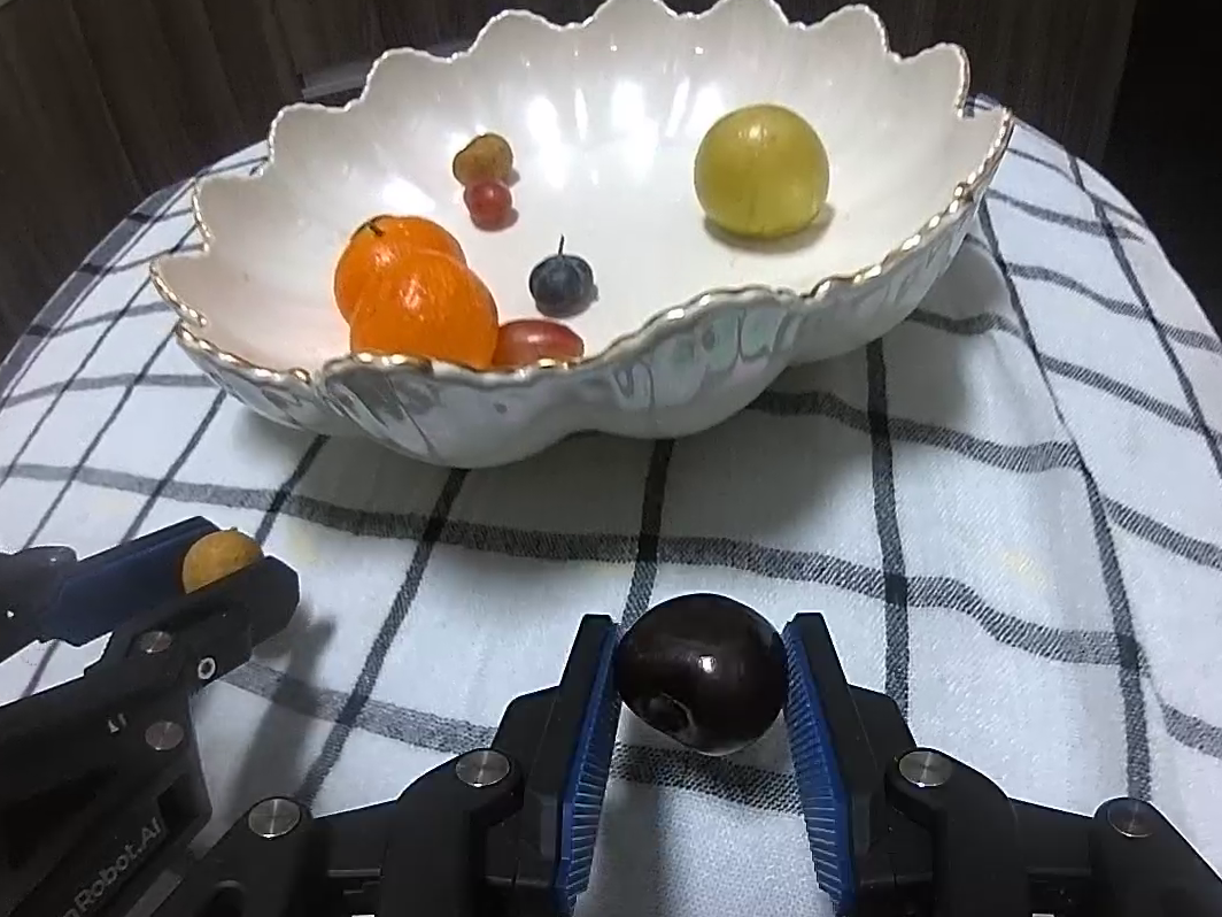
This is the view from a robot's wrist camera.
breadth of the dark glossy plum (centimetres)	2.8
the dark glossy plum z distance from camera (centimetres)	10.5
